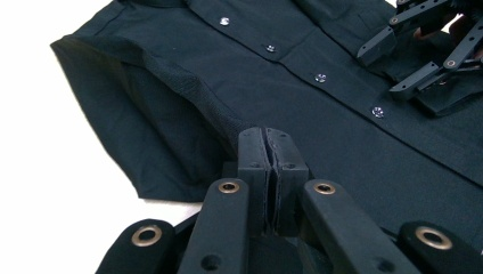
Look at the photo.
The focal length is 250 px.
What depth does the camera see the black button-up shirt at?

It's roughly 0.300m from the lens.

